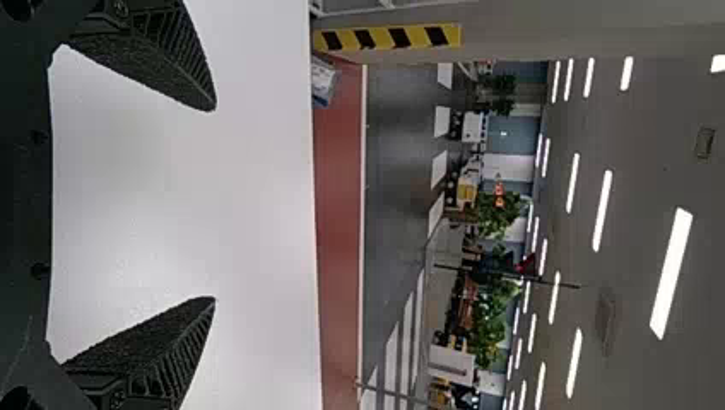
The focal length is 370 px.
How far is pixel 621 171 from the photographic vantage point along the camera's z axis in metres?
5.113

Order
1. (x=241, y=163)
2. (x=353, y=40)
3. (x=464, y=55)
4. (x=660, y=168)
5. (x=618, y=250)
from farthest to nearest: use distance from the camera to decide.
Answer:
(x=618, y=250), (x=660, y=168), (x=464, y=55), (x=353, y=40), (x=241, y=163)

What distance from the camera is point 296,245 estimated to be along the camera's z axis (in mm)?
433

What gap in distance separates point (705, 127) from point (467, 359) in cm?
554.9

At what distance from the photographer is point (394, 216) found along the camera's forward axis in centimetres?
417.3

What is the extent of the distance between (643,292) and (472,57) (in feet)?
11.566

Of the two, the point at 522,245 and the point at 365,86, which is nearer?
the point at 365,86

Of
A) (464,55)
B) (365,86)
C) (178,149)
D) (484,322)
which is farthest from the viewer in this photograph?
(484,322)

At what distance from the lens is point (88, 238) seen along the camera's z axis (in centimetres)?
20.4

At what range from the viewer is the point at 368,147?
312.1 cm

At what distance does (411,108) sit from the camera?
4.460m

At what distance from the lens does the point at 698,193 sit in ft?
10.394

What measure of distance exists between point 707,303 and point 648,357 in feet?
3.879

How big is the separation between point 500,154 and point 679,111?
27.343ft

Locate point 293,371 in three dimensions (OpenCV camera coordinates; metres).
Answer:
(-0.086, 0.208, 0.455)

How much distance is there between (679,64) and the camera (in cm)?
376.1

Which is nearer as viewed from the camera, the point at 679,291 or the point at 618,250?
the point at 679,291

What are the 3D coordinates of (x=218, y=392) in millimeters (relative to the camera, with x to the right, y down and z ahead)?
(-127, 166, 323)

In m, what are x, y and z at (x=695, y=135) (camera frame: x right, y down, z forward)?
(3.010, -0.614, 3.321)

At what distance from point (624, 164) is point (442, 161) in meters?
3.025

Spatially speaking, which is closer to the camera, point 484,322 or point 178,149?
point 178,149

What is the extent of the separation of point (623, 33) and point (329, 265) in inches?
81.18

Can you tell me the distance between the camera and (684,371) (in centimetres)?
310.3
